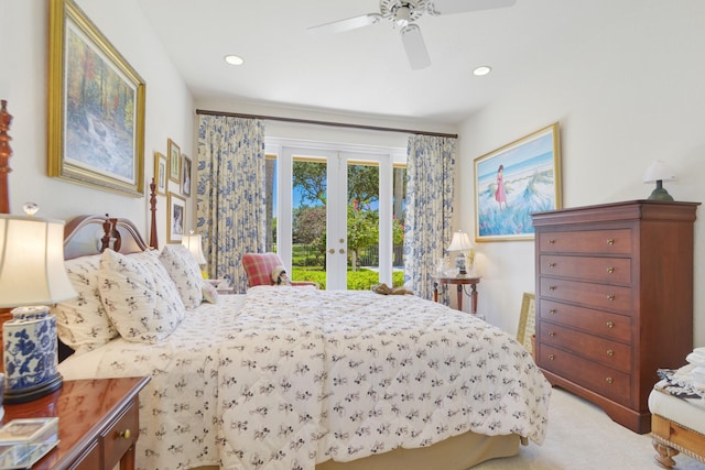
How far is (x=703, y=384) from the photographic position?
163 cm

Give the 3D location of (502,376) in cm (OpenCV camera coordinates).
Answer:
(76, 72, 166)

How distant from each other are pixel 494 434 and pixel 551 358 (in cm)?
135

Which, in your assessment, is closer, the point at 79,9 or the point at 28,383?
the point at 28,383

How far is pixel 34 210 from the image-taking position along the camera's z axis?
3.14ft

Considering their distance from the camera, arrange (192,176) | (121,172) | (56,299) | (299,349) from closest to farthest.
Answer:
(56,299)
(299,349)
(121,172)
(192,176)

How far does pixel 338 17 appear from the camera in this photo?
8.35 ft

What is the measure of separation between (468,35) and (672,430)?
9.64 ft

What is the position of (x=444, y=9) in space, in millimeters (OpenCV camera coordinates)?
(545, -1337, 1944)

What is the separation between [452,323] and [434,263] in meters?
2.95

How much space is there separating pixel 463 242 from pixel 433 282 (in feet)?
2.61

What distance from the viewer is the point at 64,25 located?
1.54 m

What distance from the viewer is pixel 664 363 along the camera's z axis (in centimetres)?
200

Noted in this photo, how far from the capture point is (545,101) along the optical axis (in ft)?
10.5

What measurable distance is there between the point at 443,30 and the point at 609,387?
9.43 ft

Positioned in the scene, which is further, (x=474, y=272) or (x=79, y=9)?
(x=474, y=272)

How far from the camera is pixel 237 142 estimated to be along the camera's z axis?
4066 millimetres

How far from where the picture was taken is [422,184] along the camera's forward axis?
4.73 meters

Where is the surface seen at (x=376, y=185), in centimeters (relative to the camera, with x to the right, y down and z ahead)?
(35, -73, 486)

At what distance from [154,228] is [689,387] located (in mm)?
3527

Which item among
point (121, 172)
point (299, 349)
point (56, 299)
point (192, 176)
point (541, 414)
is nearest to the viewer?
point (56, 299)

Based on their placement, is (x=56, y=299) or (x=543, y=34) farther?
(x=543, y=34)

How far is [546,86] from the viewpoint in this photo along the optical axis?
124 inches
